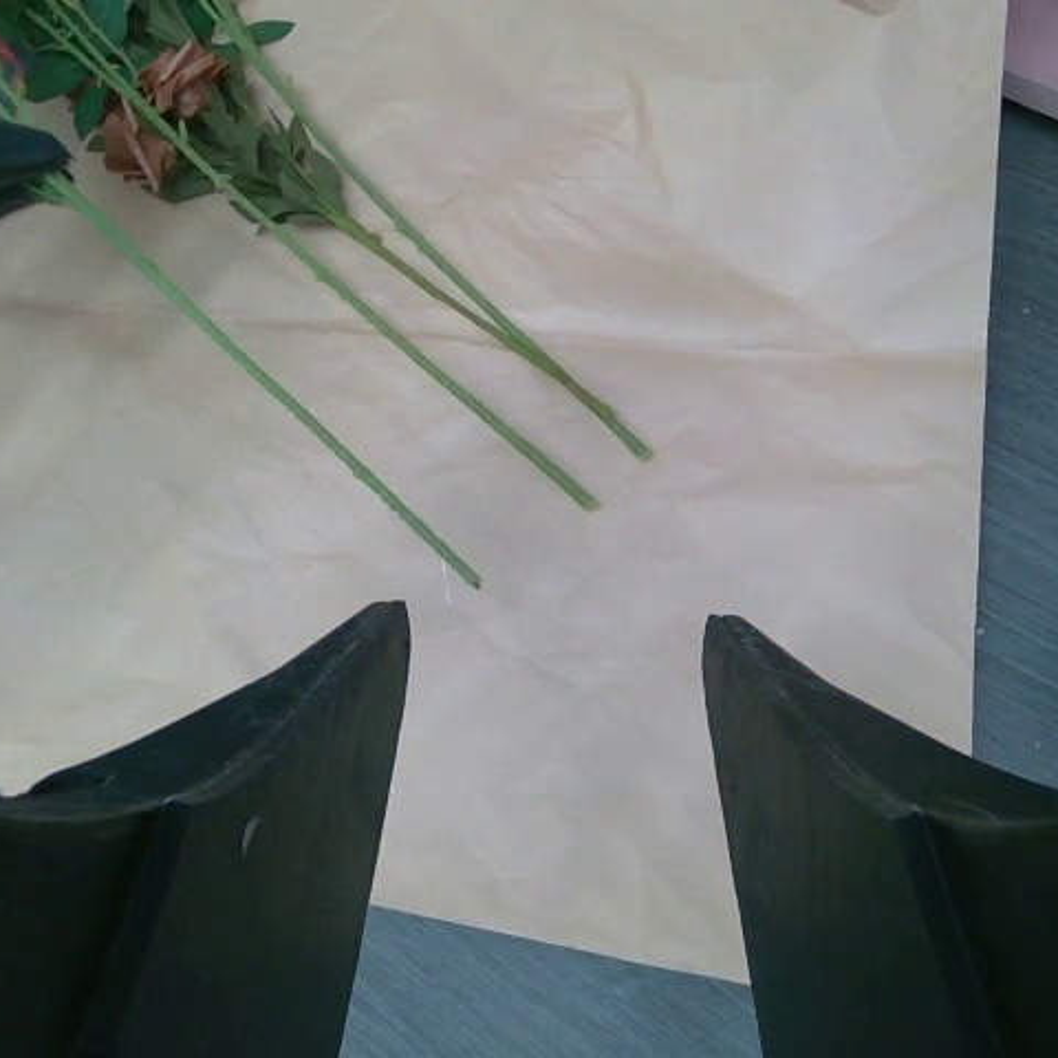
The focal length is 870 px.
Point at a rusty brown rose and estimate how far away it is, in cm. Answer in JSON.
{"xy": [179, 82], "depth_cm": 45.3}
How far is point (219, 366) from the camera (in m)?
0.444
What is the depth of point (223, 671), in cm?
39.4
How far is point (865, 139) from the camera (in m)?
0.389
